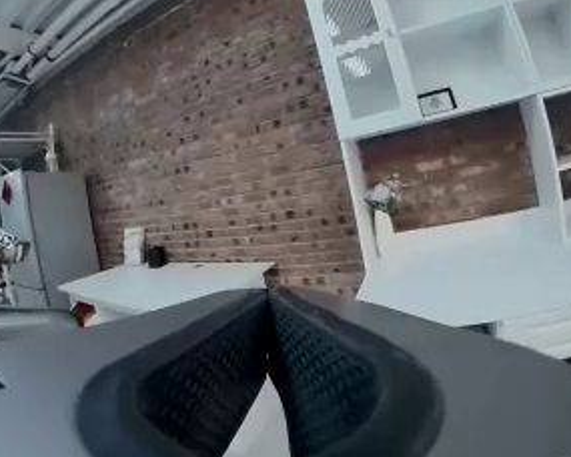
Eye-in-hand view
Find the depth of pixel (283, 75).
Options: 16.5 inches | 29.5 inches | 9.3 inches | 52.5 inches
52.5 inches

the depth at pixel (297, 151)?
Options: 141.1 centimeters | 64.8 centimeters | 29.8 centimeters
141.1 centimeters

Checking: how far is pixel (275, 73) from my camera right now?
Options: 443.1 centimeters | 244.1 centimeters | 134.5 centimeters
134.5 centimeters

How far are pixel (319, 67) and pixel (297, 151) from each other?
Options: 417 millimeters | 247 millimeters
417 millimeters

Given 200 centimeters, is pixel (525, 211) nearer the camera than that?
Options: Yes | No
Yes

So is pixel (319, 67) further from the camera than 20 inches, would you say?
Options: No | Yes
Yes

